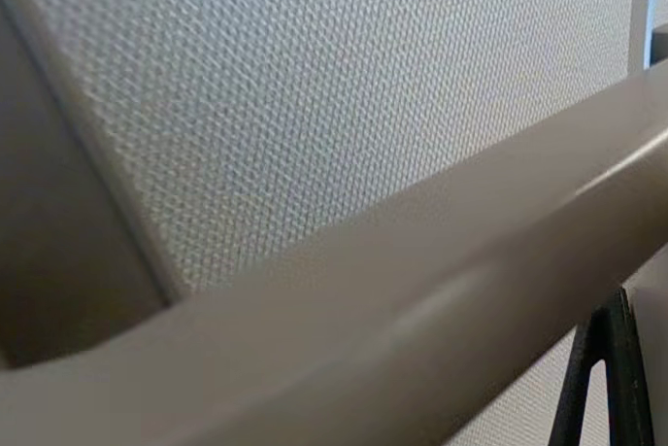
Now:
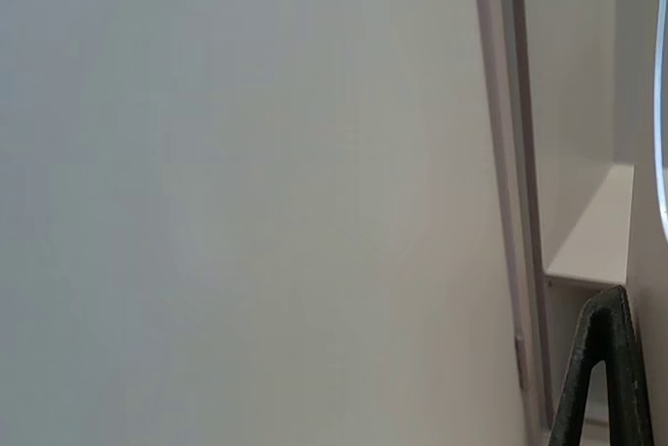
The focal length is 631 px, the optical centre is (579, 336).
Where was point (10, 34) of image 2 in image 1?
[643, 20]
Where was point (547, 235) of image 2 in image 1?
out of view
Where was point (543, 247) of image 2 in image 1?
out of view
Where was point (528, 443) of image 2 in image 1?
out of view
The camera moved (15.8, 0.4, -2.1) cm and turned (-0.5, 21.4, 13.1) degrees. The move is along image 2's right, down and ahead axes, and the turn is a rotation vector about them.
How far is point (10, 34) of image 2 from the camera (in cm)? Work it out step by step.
Match in image 1: (643, 20)
Lens distortion: too large to triangulate
Estimated depth ≈ 29.1 cm
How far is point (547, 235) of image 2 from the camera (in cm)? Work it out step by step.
Match in image 1: out of view, so can't triangulate
Estimated depth ≈ 108.0 cm
